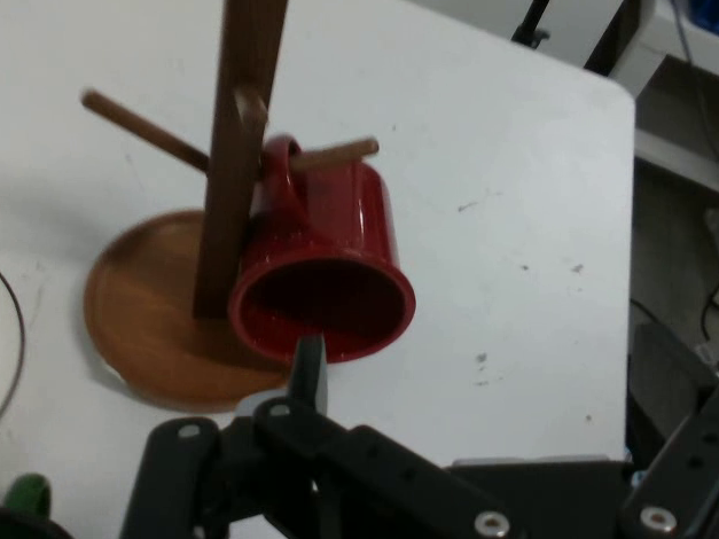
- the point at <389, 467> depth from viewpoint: 110 mm
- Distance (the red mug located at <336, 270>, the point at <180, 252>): 105 mm
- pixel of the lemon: can't see any lemon
